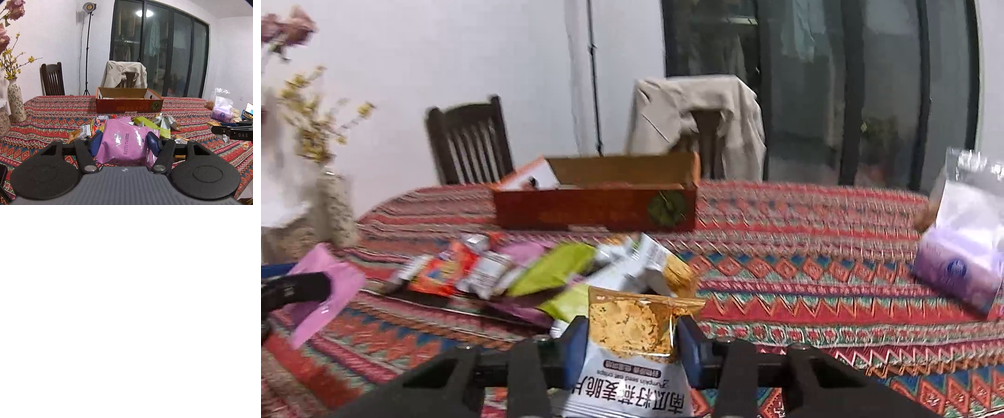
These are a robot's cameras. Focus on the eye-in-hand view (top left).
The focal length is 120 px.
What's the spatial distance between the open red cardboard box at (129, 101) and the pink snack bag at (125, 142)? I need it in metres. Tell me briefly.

Around 0.42m.

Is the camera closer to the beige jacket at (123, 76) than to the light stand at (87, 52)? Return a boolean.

True

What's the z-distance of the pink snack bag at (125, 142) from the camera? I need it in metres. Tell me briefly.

Somewhere near 0.13m.

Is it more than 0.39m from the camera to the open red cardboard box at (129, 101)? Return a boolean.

True

